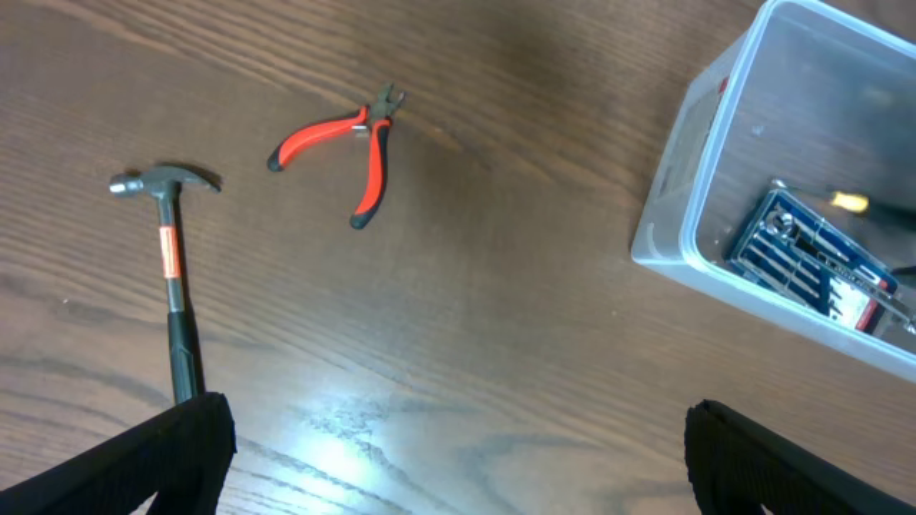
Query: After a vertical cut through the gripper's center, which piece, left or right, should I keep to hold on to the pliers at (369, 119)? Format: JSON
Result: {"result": "left"}
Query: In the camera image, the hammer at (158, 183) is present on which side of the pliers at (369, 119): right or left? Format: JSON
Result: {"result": "left"}
